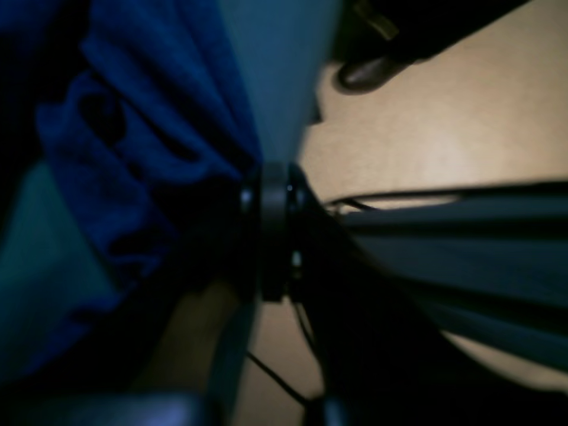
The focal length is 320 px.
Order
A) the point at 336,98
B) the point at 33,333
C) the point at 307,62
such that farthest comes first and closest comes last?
the point at 336,98
the point at 307,62
the point at 33,333

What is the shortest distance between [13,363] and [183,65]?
122 millimetres

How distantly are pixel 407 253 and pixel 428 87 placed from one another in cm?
111.0

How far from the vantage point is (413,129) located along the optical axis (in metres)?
1.071

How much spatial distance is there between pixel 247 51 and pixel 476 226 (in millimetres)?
123

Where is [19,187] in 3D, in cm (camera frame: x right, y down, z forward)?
(-9.8, -0.9, 11.6)

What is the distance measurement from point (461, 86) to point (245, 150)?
1256mm

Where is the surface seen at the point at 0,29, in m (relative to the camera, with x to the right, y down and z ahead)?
(-0.097, -0.063, 0.105)

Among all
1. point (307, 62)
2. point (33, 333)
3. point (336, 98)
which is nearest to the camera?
point (33, 333)

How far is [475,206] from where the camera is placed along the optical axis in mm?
140

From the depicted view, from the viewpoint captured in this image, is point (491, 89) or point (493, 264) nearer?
point (493, 264)

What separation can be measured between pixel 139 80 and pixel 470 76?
1.308 meters

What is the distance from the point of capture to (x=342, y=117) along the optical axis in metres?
1.014

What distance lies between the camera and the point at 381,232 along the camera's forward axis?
185 mm

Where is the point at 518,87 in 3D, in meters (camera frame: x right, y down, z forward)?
(0.852, -0.456, 1.192)

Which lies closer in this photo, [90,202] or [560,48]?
[90,202]

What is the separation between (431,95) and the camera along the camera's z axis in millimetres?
1094

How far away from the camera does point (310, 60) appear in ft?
0.500

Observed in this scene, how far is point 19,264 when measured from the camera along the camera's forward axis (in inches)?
4.43

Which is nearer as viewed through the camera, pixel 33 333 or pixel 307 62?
pixel 33 333

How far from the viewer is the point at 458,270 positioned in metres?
0.138

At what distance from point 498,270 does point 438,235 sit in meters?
0.031

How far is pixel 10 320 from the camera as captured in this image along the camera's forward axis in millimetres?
110
